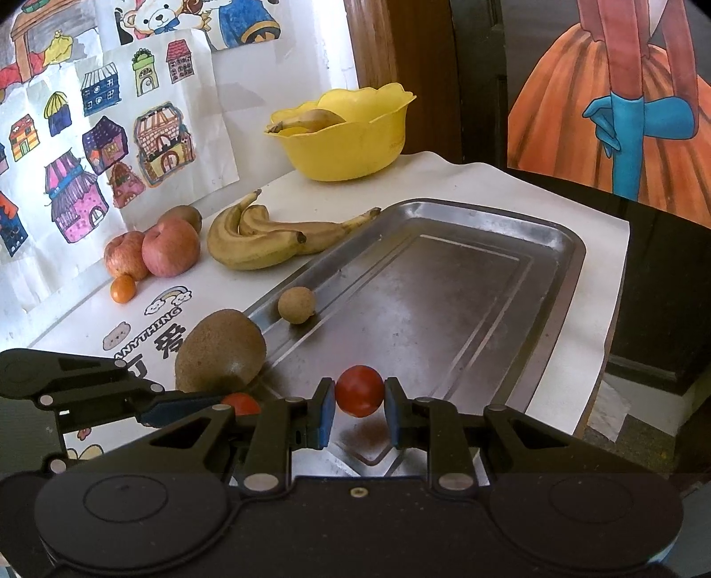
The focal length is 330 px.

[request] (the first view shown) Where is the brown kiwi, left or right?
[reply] Left.
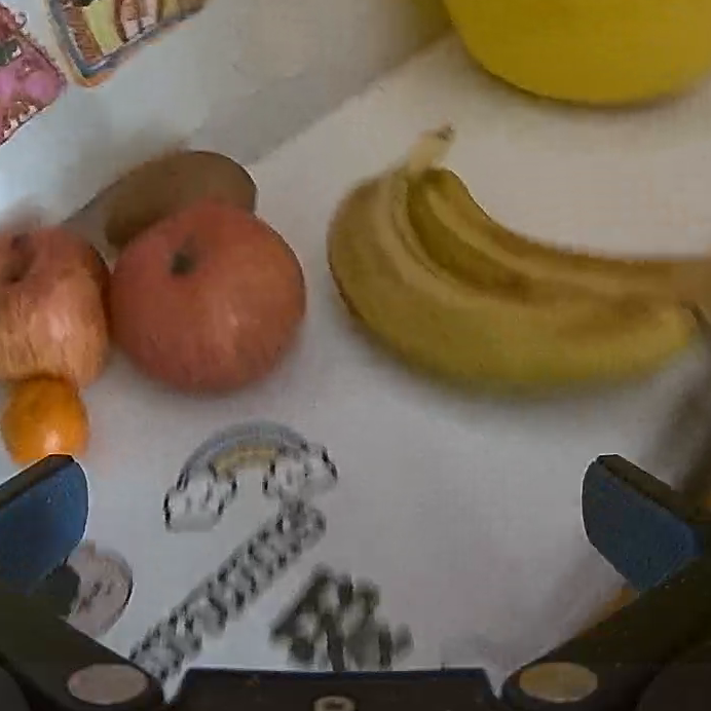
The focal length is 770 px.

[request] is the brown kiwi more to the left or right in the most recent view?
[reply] Left.
